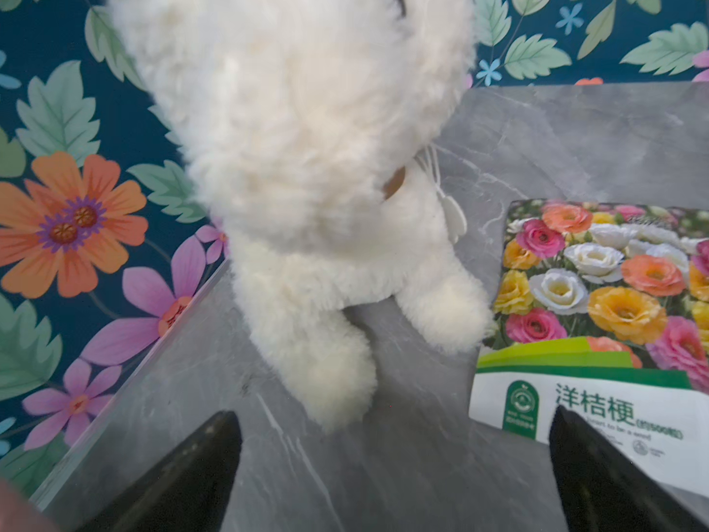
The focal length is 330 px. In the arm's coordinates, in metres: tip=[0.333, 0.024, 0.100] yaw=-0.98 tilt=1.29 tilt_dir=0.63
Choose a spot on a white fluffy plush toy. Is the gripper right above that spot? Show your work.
White fluffy plush toy: at (304, 55)
Where the gripper would land: (429, 500)
Gap right in the picture ≈ -0.010 m
Gap up in the picture ≈ 0.049 m
Picture right, in the arm's axes = (cos(yaw), sin(yaw)) = (cos(-0.98), sin(-0.98)) = (0.557, -0.830)
Picture up, in the arm's axes = (-sin(yaw), cos(yaw)) = (0.830, 0.557)
Move = gap right × picture right + gap up × picture up = -0.010 × (0.557, -0.830) + 0.049 × (0.830, 0.557) = (0.035, 0.036) m
New position = tip + move = (0.333, 0.024) + (0.035, 0.036) = (0.368, 0.060) m
Distance to move = √(0.035² + 0.036²) = 0.050 m
Lined up (within 0.02 m)? 0.050 ≥ 0.02, so no
